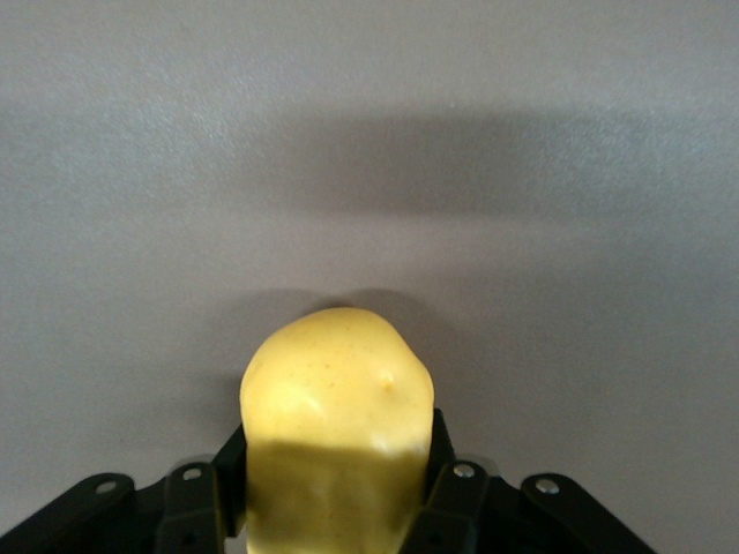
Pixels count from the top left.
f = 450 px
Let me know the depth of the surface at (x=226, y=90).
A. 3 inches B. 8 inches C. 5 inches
C. 5 inches

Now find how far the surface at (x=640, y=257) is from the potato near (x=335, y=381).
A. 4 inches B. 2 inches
A. 4 inches

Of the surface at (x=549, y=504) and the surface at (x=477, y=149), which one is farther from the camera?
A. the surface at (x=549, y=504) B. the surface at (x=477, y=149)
B. the surface at (x=477, y=149)

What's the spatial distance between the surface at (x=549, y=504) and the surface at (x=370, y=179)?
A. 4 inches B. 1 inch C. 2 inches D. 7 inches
A. 4 inches

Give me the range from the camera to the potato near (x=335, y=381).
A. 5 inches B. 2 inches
A. 5 inches

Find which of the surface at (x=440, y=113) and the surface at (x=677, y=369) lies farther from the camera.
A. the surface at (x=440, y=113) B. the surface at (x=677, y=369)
B. the surface at (x=677, y=369)

